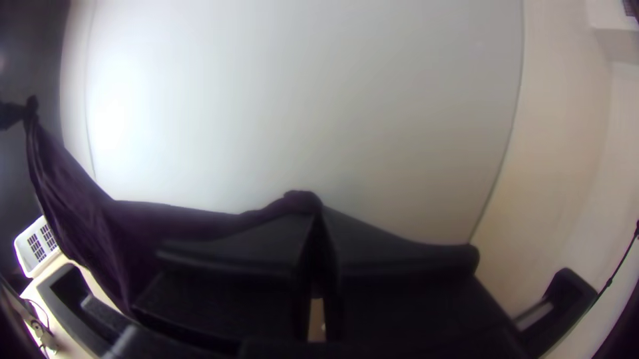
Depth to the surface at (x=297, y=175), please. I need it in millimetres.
About 643 mm
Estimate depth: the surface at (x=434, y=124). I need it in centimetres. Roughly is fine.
About 58 cm
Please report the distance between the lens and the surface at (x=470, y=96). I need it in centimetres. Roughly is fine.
About 55 cm
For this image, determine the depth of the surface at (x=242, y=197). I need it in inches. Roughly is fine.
About 27 in
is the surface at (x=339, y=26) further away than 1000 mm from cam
No
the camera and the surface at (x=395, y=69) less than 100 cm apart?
Yes
